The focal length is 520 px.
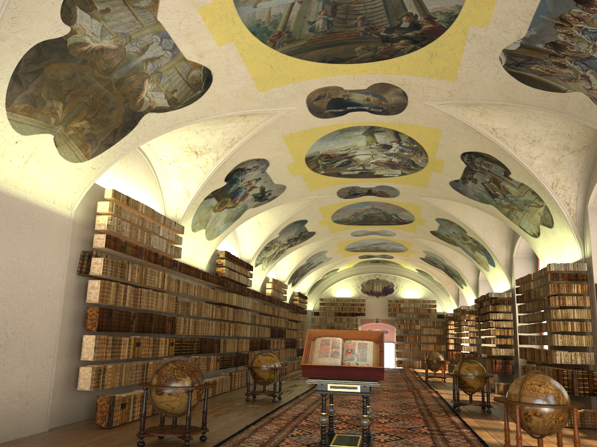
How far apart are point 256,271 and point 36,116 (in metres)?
16.0

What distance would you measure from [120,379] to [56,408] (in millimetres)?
1444

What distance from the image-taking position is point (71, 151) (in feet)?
31.6

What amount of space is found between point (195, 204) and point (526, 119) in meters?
8.96

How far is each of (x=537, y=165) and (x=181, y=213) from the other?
9.54 m

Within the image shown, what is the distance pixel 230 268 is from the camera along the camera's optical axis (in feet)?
62.1

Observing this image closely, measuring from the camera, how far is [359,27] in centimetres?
956

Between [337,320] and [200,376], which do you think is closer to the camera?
[200,376]

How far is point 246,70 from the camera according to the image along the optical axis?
34.8 feet

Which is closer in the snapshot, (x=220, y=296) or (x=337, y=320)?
(x=220, y=296)

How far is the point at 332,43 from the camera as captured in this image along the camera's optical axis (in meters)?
10.1

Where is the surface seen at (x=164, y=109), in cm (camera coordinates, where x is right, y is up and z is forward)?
(-277, 257, 1070)

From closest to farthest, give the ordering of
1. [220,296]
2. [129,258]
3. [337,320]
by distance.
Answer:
[129,258] < [220,296] < [337,320]

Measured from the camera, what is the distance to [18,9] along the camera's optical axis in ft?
23.0

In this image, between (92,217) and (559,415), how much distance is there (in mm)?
9523

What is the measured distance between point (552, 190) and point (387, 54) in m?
5.85

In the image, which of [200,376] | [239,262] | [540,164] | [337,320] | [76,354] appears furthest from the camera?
[337,320]

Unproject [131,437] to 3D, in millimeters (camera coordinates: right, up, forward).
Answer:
(-2971, -3627, 9194)

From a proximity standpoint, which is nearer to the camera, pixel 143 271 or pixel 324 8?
pixel 324 8

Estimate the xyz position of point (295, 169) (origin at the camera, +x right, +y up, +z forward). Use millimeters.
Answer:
(-84, 2087, 16635)

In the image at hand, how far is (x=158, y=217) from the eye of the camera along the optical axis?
1291 centimetres

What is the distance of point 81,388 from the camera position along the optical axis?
10081mm

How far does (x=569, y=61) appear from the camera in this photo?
28.3 feet
